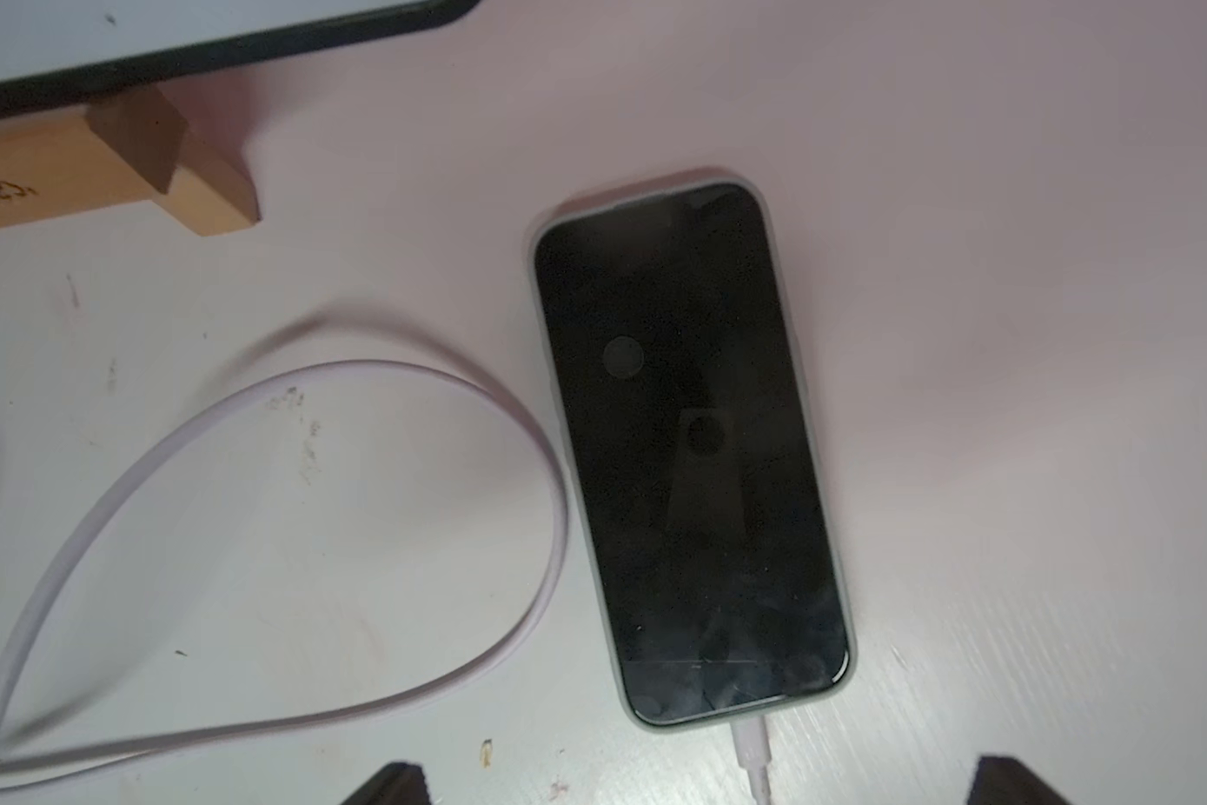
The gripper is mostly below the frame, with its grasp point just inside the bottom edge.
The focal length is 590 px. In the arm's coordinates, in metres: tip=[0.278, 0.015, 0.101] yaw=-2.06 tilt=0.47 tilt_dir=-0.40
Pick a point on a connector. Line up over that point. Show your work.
Connector: pixel (747, 741)
Going straight down, the gripper lands at: (705, 645)
Error right in the picture: about 0.013 m
Error up in the picture: about -0.031 m
Picture right, in the arm's axes = (cos(yaw), sin(yaw)) = (cos(-2.06), sin(-2.06)) = (-0.470, -0.883)
Picture up, in the arm's axes = (-sin(yaw), cos(yaw)) = (0.883, -0.470)
Move = error right * picture right + error up * picture up = 0.013 * (-0.470, -0.883) + (-0.031) * (0.883, -0.470) = (-0.033, 0.003) m
Goal = tip + move = (0.278, 0.015) + (-0.033, 0.003) = (0.245, 0.018) m
Distance to move = sqrt((-0.033)^2 + 0.003^2) = 0.033 m
Lined up to begin with (within 0.02 m)? 0.033 >= 0.02, so no
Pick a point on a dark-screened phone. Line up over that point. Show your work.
Dark-screened phone: pixel (689, 448)
Going straight down, the gripper lands at: (705, 645)
Error right in the picture: about -0.005 m
Error up in the picture: about 0.055 m
Picture right, in the arm's axes = (cos(yaw), sin(yaw)) = (cos(-2.06), sin(-2.06)) = (-0.470, -0.883)
Picture up, in the arm's axes = (-sin(yaw), cos(yaw)) = (0.883, -0.470)
Move = error right * picture right + error up * picture up = -0.005 * (-0.470, -0.883) + 0.055 * (0.883, -0.470) = (0.051, -0.021) m
Goal = tip + move = (0.278, 0.015) + (0.051, -0.021) = (0.329, -0.006) m
Distance to move = sqrt(0.051^2 + (-0.021)^2) = 0.055 m
Lined up to begin with (within 0.02 m)? 0.055 >= 0.02, so no
